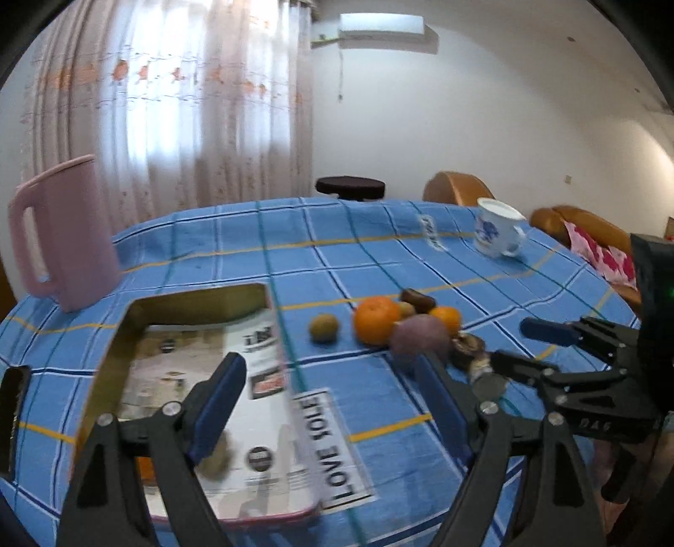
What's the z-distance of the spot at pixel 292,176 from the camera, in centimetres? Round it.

211

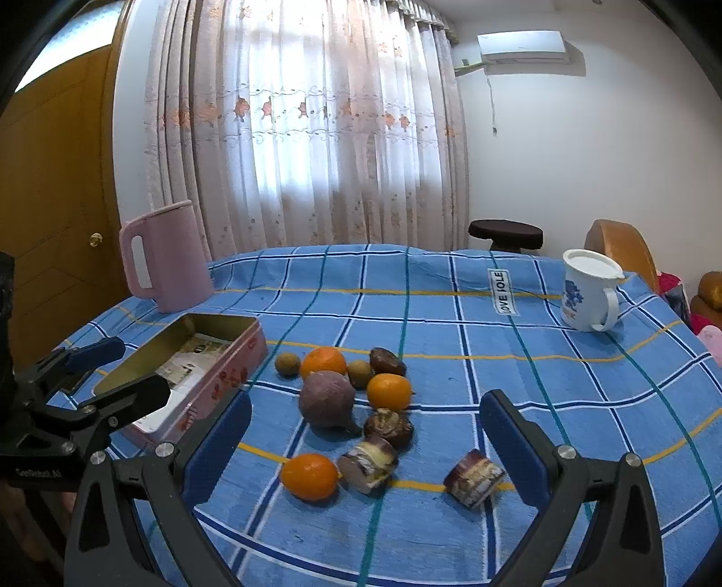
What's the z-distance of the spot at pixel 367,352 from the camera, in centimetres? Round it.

32

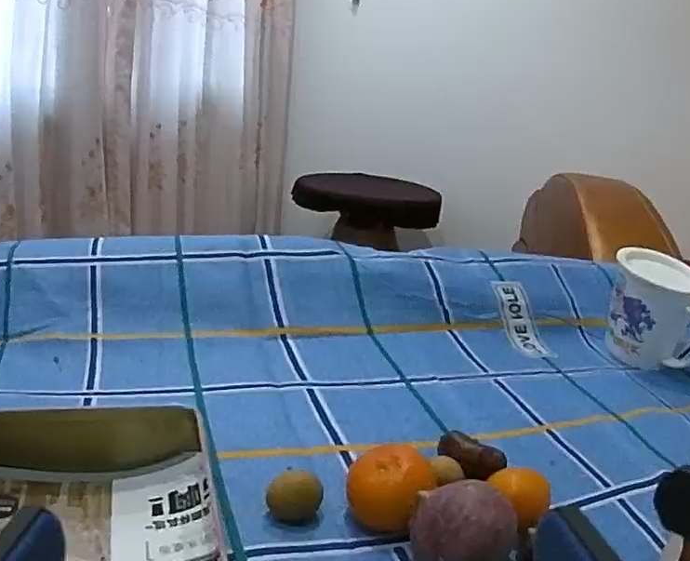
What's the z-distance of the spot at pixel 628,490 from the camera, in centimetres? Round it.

32

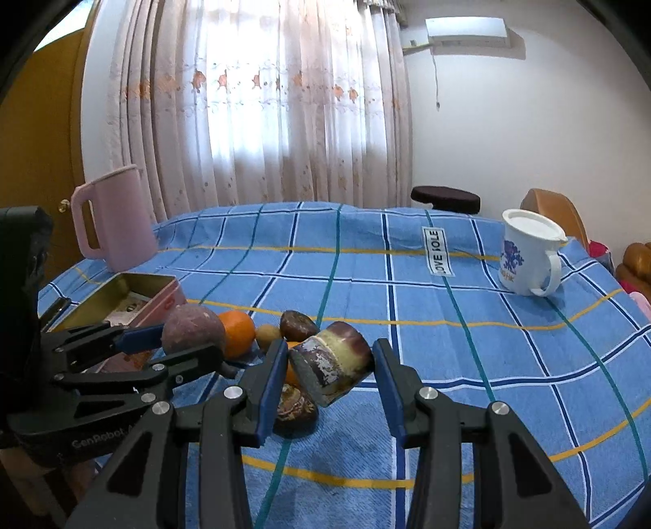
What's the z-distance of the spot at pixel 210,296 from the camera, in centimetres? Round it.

30

